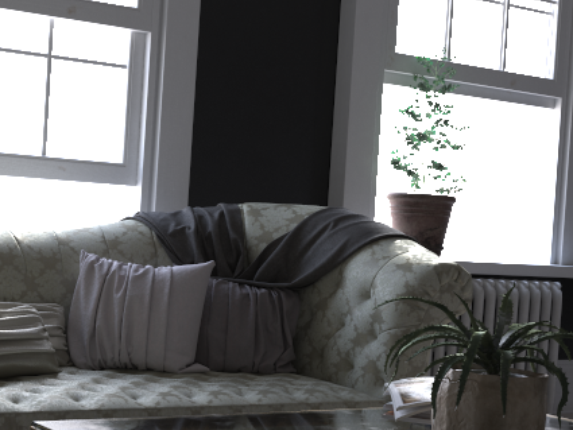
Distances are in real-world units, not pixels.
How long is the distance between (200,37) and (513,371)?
356cm

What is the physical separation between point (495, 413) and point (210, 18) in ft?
12.4

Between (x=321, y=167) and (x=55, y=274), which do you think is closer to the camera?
(x=55, y=274)

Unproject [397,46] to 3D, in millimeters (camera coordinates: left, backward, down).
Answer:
(-590, -6466, -901)

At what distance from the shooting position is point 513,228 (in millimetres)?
7548

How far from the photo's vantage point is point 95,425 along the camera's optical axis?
2646 mm

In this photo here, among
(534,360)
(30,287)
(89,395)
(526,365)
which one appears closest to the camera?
(534,360)

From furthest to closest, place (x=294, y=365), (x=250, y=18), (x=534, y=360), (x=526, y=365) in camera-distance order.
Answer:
(x=526, y=365) → (x=250, y=18) → (x=294, y=365) → (x=534, y=360)

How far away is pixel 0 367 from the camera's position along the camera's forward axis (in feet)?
13.2

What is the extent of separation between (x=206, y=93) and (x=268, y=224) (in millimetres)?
1080

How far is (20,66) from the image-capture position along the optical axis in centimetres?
529

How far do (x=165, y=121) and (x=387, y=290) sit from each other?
62.0 inches

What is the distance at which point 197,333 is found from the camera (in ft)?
15.2

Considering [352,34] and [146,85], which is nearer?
[146,85]

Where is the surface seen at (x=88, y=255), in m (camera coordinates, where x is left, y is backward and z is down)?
(0.78, -4.69, 0.16)

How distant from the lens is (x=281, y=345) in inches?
188

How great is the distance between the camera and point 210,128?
19.4ft

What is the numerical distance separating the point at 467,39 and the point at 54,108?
2518 mm

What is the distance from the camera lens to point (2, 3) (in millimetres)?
5144

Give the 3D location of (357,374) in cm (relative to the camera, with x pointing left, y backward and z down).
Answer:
(-27, -459, 61)

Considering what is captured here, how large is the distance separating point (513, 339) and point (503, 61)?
4.55m

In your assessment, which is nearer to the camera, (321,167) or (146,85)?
(146,85)

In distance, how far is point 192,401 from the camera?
13.1 ft
